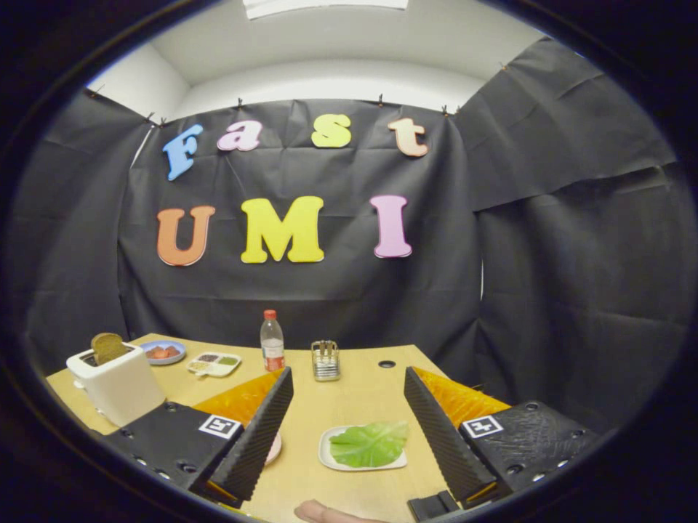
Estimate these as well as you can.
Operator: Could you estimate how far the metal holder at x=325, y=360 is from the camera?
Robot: 58.5 cm.
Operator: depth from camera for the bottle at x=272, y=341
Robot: 54.6 cm.
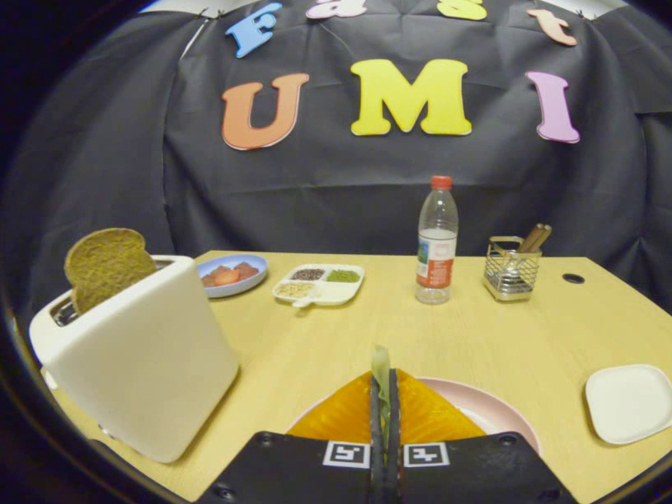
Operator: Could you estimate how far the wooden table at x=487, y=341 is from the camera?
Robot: 29.3 cm.
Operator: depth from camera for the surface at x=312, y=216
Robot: 78.4 cm.
